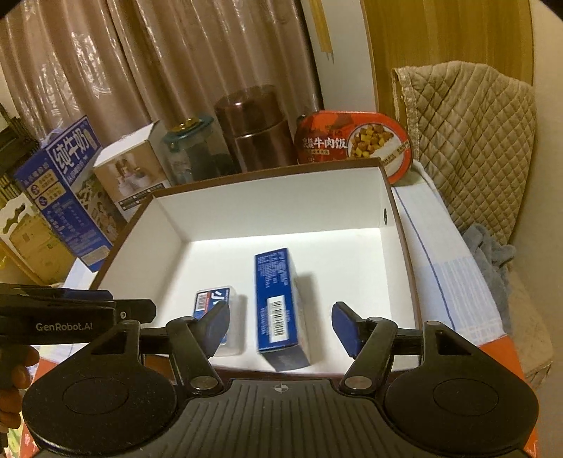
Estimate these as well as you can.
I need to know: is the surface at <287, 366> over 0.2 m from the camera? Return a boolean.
True
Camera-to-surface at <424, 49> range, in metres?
About 0.358 m.
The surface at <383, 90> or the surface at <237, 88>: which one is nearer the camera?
The surface at <383, 90>.
